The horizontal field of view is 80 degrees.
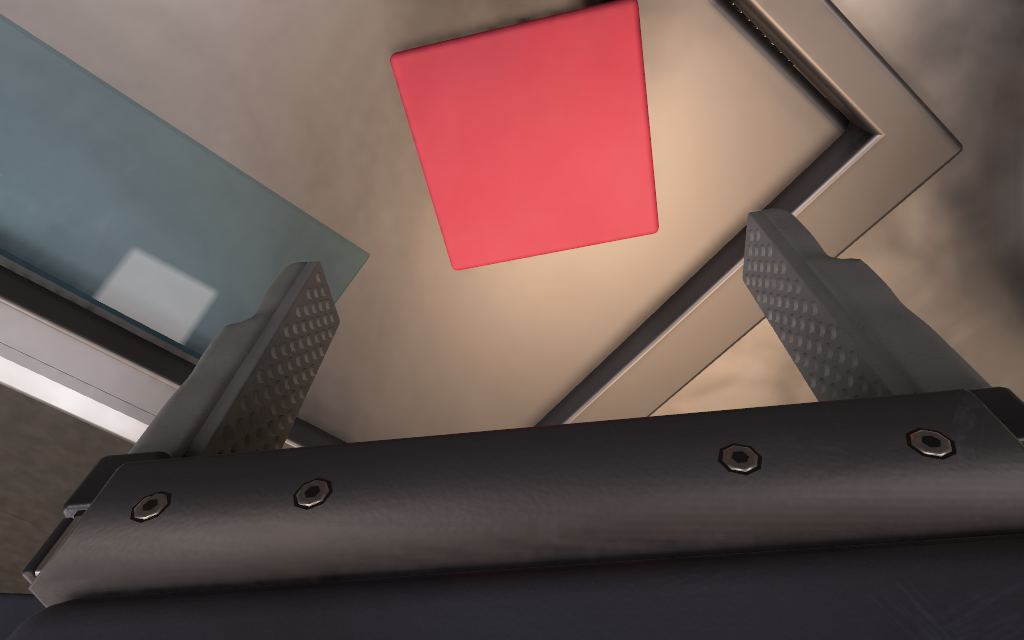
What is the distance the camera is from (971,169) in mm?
289

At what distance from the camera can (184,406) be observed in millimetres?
113

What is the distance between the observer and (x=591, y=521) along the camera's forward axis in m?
0.065

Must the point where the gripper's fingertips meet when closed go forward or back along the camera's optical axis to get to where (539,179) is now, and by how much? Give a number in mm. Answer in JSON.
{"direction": "forward", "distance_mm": 105}

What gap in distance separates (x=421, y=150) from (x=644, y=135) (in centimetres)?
9.5

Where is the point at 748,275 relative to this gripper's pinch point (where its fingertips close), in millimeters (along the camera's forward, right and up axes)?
(-6, 56, -2)

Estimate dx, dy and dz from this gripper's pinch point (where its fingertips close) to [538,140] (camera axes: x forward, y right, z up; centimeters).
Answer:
(9.6, 0.6, 6.3)

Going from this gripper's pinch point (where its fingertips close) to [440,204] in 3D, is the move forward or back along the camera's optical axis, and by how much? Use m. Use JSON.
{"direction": "forward", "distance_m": 0.112}

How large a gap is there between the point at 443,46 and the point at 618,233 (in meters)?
0.110

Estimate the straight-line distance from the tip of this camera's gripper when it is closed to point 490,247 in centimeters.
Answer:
12.6

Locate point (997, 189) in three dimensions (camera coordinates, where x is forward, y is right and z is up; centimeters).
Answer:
(29.4, 23.4, 6.3)

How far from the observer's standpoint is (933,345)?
0.329 feet

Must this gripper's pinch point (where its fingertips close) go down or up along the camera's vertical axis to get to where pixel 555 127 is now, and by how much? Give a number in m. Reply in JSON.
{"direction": "up", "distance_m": 0.068}

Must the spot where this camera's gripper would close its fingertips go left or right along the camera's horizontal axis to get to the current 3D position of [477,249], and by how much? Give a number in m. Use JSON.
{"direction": "left", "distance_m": 0.022}

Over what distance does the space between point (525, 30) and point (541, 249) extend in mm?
94

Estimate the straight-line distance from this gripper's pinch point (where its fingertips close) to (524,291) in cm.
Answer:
14.5

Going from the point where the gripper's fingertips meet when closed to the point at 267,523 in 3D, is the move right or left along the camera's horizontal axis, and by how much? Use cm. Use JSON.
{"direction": "left", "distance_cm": 3.4}

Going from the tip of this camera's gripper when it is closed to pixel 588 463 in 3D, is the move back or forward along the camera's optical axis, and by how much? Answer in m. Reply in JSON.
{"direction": "back", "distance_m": 0.091}

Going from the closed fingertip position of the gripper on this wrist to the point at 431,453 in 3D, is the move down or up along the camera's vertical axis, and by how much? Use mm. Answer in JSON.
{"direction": "down", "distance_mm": 30}

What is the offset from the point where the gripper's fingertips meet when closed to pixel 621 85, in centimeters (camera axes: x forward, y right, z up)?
(8.4, 3.9, 8.2)
